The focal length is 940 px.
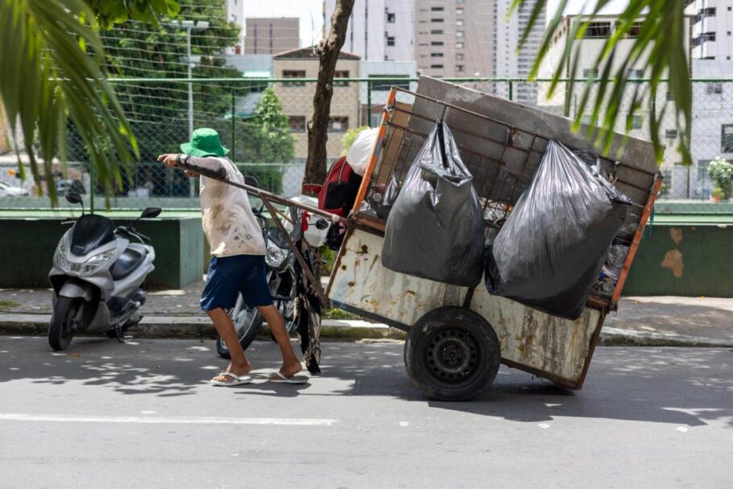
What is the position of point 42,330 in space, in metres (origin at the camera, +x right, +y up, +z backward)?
(-3.00, -0.80, -8.71)

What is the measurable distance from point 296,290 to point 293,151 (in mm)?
4854

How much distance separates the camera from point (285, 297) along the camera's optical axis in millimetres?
7344

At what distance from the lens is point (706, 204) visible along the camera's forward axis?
1092 centimetres

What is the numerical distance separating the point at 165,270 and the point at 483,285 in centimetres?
566

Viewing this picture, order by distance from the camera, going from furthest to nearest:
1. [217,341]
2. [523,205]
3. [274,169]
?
[274,169] → [217,341] → [523,205]

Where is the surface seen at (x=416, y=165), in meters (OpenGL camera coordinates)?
(0.30, 0.47, -5.55)

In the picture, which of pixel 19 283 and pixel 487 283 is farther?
pixel 19 283

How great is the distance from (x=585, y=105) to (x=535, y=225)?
4397 mm

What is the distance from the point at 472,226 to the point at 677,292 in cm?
605

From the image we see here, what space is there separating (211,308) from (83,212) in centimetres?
452

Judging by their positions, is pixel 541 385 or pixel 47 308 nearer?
pixel 541 385

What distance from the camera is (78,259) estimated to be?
764cm

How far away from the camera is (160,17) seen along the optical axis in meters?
2.08

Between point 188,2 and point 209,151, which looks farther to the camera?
point 188,2

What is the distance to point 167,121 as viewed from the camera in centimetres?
1041

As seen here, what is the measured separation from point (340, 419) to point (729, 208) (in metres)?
7.20

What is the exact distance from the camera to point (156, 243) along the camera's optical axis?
1083 cm

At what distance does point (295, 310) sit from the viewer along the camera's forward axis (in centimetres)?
673

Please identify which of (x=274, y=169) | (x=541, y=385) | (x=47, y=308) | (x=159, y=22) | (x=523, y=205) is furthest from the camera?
(x=274, y=169)

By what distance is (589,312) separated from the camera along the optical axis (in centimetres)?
595

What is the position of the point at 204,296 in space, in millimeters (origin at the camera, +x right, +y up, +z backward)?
(-1107, -353, -6453)

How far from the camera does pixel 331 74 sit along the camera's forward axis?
31.3 feet
